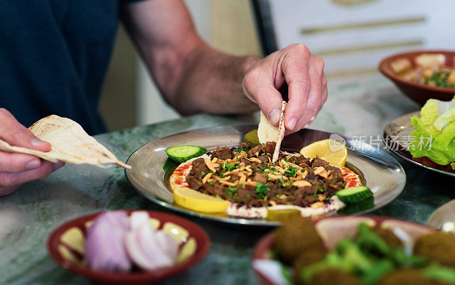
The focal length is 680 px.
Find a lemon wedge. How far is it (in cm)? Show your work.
Position in the image: (199, 201)
Opposite edges: (174, 195), (227, 208)
Size in the image = sqrt((227 - 174)^2 + (208 - 195)^2) = 55 px
True size ≈ 5.2 cm
Distance = focal length * true size / size in the image = 680 * 5.2 / 55 = 64.3 cm
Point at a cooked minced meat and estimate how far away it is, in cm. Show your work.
Position in the image: (264, 177)
Opposite edges: (190, 171), (344, 183)
Size in the image = sqrt((344 - 190)^2 + (183 - 171)^2) = 154 px
True size ≈ 16.4 cm
Distance = focal length * true size / size in the image = 680 * 16.4 / 154 = 72.4 cm
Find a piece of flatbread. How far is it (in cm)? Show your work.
Position in the image: (280, 133)
Opposite edges: (274, 162), (285, 101)
Size in the image = sqrt((285 - 274)^2 + (162 - 101)^2) = 62 px
True size ≈ 7.3 cm
Distance = focal length * true size / size in the image = 680 * 7.3 / 62 = 80.1 cm
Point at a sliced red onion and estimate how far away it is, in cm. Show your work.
Position in the image: (108, 243)
Opposite edges: (105, 271), (111, 212)
Size in the image = sqrt((111 - 105)^2 + (271 - 212)^2) = 59 px
True size ≈ 4.8 cm
Distance = focal length * true size / size in the image = 680 * 4.8 / 59 = 55.3 cm
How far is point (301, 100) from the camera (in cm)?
81.5
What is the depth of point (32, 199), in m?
0.722
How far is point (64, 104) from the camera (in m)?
1.066
